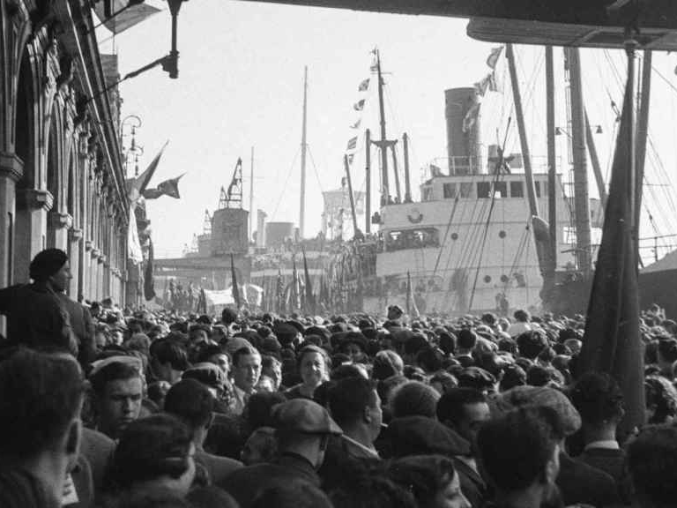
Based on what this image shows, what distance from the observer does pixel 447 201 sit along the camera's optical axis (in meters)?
55.8

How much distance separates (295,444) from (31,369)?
5.84 ft

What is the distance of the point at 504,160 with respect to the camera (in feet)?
176

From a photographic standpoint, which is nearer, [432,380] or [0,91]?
[432,380]

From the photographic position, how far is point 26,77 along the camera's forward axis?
17.1 meters

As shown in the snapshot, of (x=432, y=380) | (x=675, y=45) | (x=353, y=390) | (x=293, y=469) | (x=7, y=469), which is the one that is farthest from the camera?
(x=675, y=45)

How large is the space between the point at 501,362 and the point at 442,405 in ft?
11.2

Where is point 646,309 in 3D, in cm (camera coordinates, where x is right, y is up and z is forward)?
(631, -113, 2549)

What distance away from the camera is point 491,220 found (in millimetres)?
54786

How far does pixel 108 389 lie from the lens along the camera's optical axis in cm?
579

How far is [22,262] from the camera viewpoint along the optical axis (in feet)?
58.9

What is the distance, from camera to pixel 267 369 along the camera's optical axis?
30.0 feet

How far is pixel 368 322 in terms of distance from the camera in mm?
16621

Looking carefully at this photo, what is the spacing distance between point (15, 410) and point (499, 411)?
3.22 m

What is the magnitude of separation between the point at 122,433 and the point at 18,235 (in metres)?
14.4

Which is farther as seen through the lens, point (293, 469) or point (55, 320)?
point (55, 320)

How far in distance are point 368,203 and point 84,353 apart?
63.0m

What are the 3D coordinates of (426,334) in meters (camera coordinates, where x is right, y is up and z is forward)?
(0.95, -0.87, 13.53)

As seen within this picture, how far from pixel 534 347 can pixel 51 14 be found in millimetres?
8904

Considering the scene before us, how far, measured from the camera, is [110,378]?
19.0ft

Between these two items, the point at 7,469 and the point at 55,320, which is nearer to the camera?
the point at 7,469

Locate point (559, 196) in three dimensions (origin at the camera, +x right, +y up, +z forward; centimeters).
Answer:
(983, 257, 5549)

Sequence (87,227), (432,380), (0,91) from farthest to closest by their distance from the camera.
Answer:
1. (87,227)
2. (0,91)
3. (432,380)
